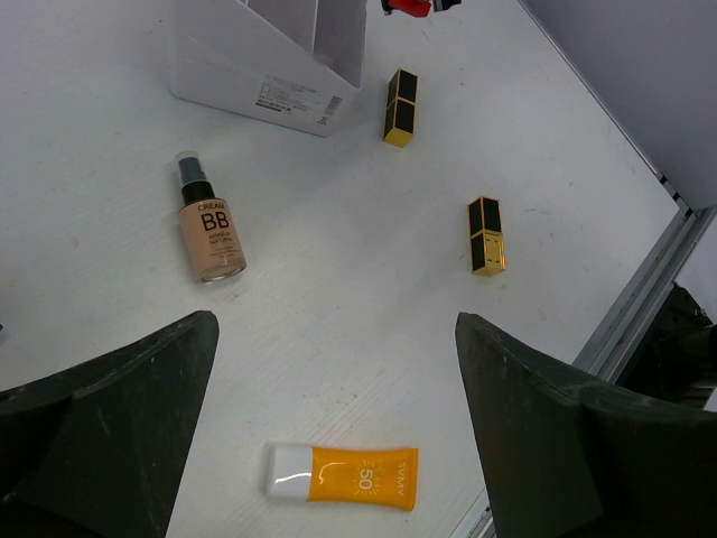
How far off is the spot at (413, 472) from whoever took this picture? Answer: 33.5 cm
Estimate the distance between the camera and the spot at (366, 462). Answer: 31.8 cm
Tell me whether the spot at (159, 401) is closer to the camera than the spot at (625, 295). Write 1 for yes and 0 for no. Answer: 1
